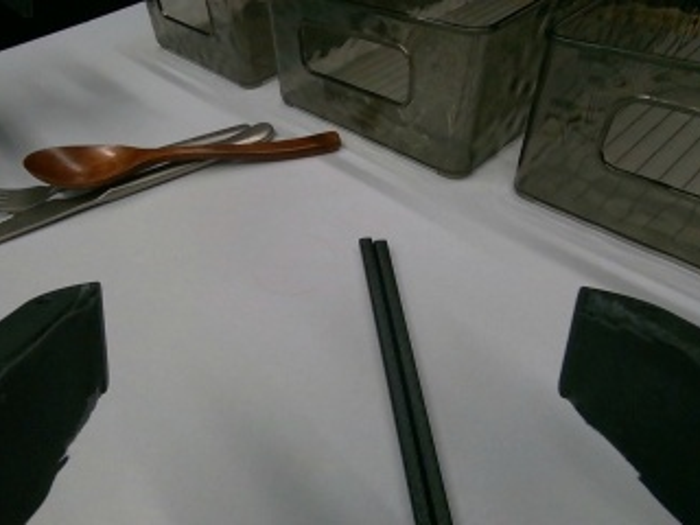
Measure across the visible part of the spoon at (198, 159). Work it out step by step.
Real span ≈ 16.7 cm
Edges: (27, 169), (317, 153)
Span in the image = sqrt((317 - 27)^2 + (169 - 153)^2) = 290 px
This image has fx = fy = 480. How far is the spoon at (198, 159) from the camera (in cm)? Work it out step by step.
Depth = focal length * real span / span in the image = 480 * 16.7 / 290 = 27.6 cm
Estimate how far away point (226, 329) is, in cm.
20.0
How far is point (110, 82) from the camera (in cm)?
40.0
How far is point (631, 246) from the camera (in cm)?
20.0
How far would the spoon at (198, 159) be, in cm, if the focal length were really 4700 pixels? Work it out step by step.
Depth = focal length * real span / span in the image = 4700 * 16.7 / 290 = 270.7 cm
